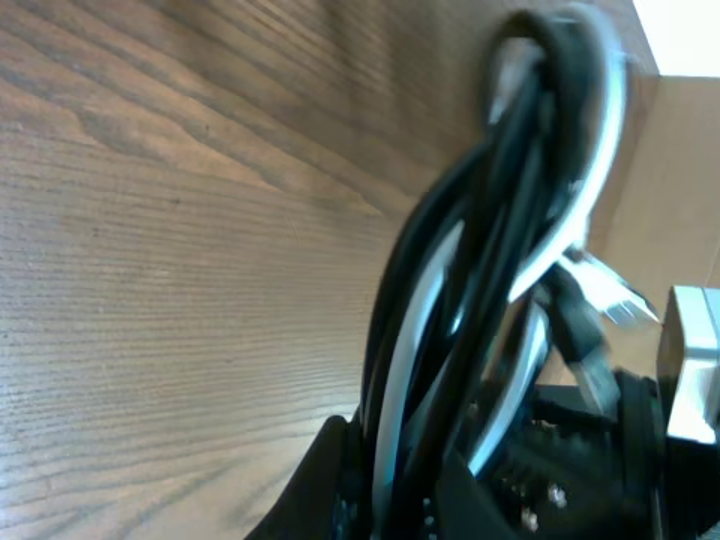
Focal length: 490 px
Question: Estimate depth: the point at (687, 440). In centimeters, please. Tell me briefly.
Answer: Along the camera's viewing axis, the point at (687, 440) is 15.4 centimeters out.

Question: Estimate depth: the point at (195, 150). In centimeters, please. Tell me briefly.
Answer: Along the camera's viewing axis, the point at (195, 150) is 24.1 centimeters out.

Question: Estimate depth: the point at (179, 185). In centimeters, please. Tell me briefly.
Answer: Along the camera's viewing axis, the point at (179, 185) is 24.0 centimeters out.

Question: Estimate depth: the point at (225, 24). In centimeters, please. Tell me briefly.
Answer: Along the camera's viewing axis, the point at (225, 24) is 23.3 centimeters out.

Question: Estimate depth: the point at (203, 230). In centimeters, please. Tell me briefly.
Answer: Along the camera's viewing axis, the point at (203, 230) is 25.7 centimeters out.

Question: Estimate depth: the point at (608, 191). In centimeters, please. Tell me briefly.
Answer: Along the camera's viewing axis, the point at (608, 191) is 78.3 centimeters out.

